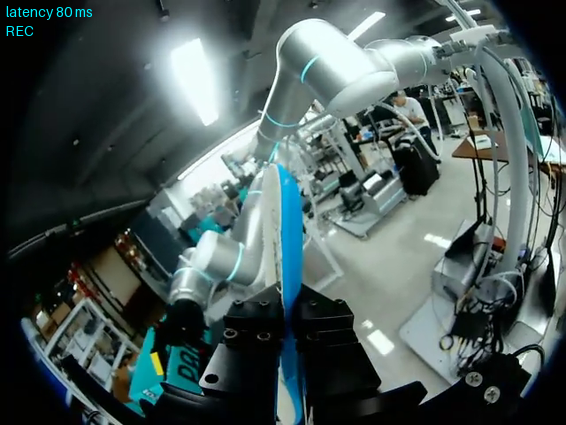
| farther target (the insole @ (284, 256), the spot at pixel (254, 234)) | the spot at pixel (254, 234) |
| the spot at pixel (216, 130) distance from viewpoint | 154.3 in |
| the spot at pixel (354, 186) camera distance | 84.9 in |
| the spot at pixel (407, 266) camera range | 44.9 in |
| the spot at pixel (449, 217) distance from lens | 45.9 in |
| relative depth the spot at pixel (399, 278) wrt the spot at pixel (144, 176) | -102.3 in |
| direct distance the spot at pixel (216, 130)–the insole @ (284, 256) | 184.7 in |
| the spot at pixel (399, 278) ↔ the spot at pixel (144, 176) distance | 213.5 in |
